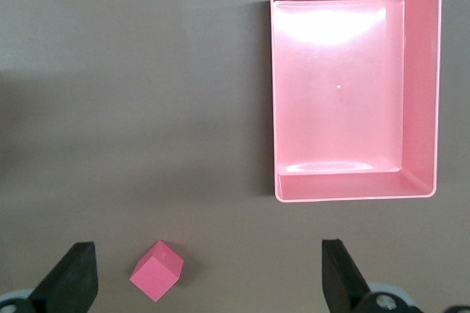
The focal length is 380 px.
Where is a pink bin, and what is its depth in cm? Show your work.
Pixel: (356, 41)
Edge pixels: (273, 91), (437, 87)
Size in pixels = √((437 − 273)² + (91 − 87)²) = 164 px
Physical size ≈ 25.0 cm
Distance from the camera = focal length × physical size / size in pixels = 380 × 25.0 / 164 = 57.9 cm
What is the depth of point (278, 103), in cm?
65.3
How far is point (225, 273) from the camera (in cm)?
69.8
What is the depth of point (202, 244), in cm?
69.1
